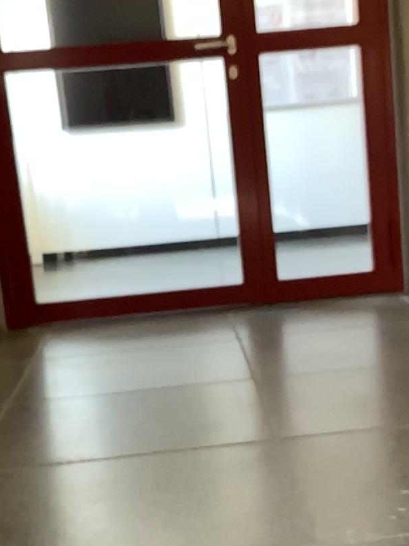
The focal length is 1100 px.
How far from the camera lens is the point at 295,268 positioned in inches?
189

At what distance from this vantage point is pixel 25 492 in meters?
2.31

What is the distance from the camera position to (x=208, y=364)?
3.40 metres

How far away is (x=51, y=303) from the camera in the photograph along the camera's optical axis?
4.54 metres

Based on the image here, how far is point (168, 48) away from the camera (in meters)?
4.51

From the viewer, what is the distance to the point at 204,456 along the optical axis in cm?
244

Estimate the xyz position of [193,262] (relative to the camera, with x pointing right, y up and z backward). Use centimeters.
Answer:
(-4, 4, -472)

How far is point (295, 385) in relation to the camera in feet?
9.88

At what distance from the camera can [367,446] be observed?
2.39 meters

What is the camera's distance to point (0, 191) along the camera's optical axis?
14.6 ft
